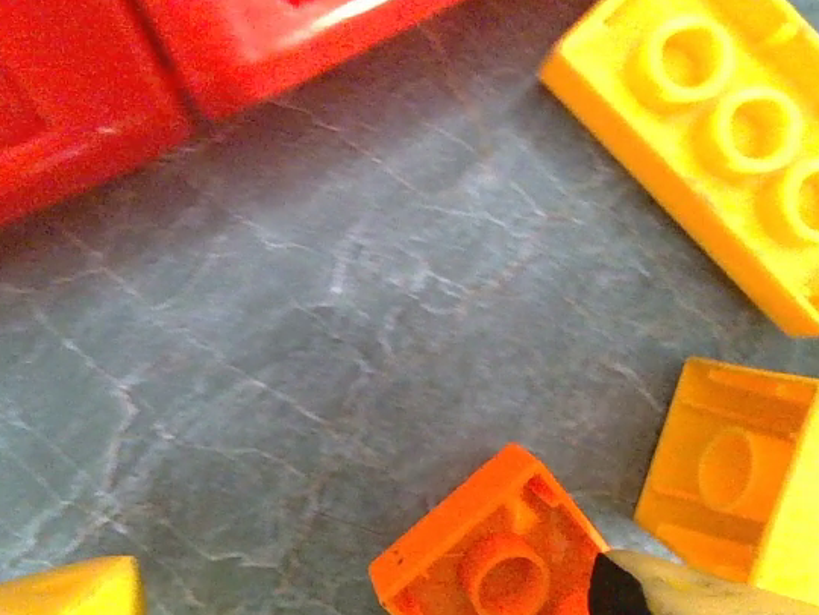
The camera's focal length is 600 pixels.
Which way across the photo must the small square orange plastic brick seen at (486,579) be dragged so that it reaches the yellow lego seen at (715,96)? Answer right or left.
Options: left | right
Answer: right
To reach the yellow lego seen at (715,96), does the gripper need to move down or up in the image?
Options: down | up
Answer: up
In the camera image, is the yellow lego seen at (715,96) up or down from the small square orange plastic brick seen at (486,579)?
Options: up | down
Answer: up
